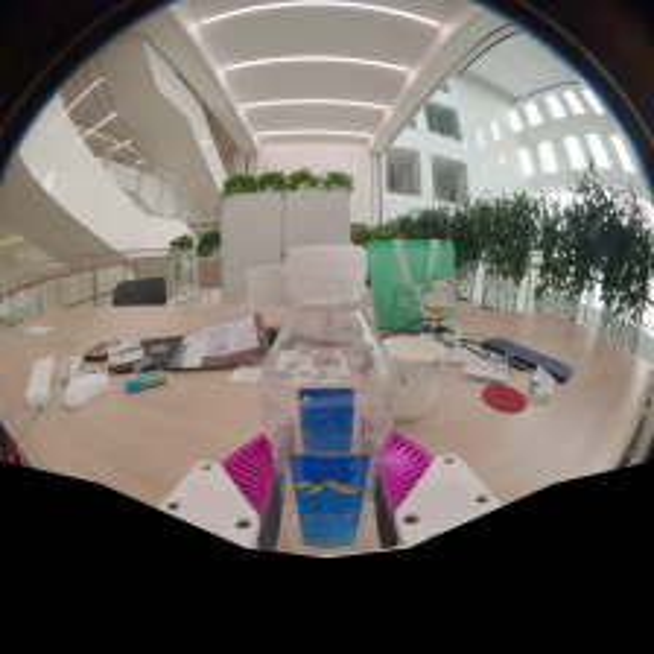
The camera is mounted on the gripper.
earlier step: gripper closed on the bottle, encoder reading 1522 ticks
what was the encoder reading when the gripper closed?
1522 ticks
Distance from camera to the long wooden table at (176, 410): does it exceed 200 millimetres?
Yes
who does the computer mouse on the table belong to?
can't tell who owns it from the photo.
How far away does the point at (220, 343) sit from the point where this was shot, in mm?
From the lens, the point at (220, 343) is about 531 millimetres away.
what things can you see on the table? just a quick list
clear bottle, cup, bag, mouse, papers, power strip, round coaster-like disc
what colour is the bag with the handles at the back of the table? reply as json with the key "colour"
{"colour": "green"}
Along the viewing direction, how far away is the green bag at (410, 278), in mm?
The distance from the camera to the green bag at (410, 278) is 661 millimetres.
What is the Euclidean distance between the point at (529, 357) and the green bag at (410, 278), in mm?
The real-world distance between the point at (529, 357) and the green bag at (410, 278) is approximately 387 millimetres.
